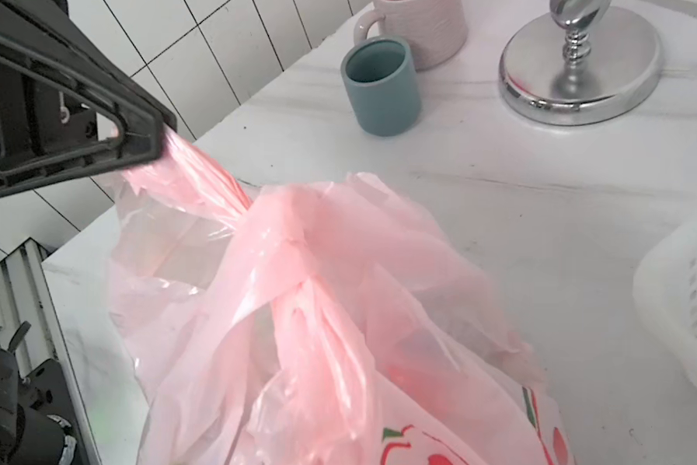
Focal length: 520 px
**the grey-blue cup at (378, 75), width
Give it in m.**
Around 0.071 m.

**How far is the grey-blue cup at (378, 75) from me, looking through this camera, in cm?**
Around 57.3 cm.

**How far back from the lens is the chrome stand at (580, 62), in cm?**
Around 51.2 cm.

